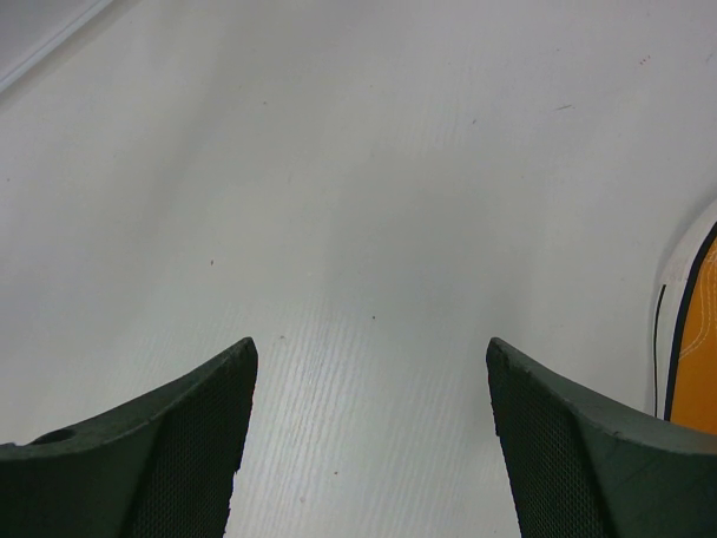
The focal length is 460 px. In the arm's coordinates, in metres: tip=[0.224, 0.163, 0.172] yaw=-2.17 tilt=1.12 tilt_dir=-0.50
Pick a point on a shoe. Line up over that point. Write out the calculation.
Shoe: at (705, 297)
Going straight down, the gripper lands at: (423, 373)
Error right in the picture: about 0.160 m
Error up in the picture: about 0.035 m
Picture right, in the arm's axes = (cos(yaw), sin(yaw)) = (cos(-2.17), sin(-2.17)) = (-0.564, -0.826)
Picture up, in the arm's axes = (-sin(yaw), cos(yaw)) = (0.826, -0.564)
Move = error right * picture right + error up * picture up = 0.160 * (-0.564, -0.826) + 0.035 * (0.826, -0.564) = (-0.061, -0.152) m
Goal = tip + move = (0.224, 0.163) + (-0.061, -0.152) = (0.163, 0.011) m
Length of the move = sqrt((-0.061)^2 + (-0.152)^2) = 0.164 m
Lined up already (within 0.02 m)? 0.164 >= 0.02, so no
